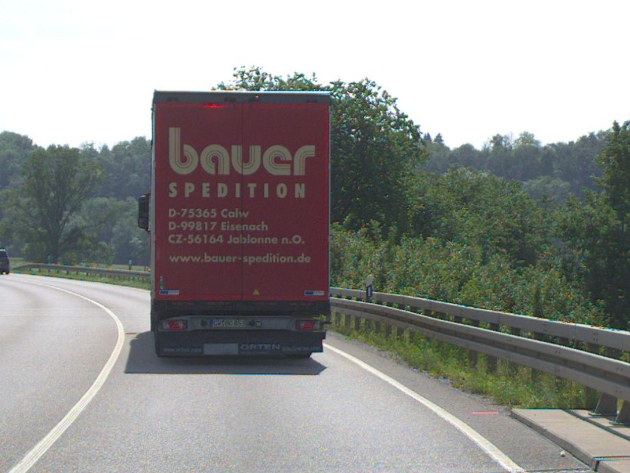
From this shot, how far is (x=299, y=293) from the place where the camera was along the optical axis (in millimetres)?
33626

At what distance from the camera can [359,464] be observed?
18084 mm

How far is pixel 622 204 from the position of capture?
250ft

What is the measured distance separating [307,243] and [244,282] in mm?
1033

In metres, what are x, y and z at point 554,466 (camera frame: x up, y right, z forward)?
(-1.73, 1.81, 17.96)

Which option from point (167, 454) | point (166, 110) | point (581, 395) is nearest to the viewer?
point (167, 454)

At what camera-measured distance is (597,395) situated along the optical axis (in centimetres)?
2367

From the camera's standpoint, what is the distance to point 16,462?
697 inches

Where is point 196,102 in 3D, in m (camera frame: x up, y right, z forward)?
(1.85, -1.64, 33.22)

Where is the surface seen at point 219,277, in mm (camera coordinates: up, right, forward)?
(-573, -1333, 33449)

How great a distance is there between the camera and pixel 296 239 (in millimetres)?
33512

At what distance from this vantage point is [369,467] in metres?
17.7

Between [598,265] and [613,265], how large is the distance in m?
0.94

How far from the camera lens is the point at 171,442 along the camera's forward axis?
19.6 m

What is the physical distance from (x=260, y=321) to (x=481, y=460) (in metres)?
15.5

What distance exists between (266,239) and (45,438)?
44.9 ft

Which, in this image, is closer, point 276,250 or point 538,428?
point 538,428

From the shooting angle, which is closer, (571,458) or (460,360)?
(571,458)

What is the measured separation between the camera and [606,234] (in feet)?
252

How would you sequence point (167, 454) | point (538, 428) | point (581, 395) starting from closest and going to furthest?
point (167, 454)
point (538, 428)
point (581, 395)

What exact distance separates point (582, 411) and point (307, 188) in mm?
10963

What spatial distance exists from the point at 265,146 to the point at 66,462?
16009mm
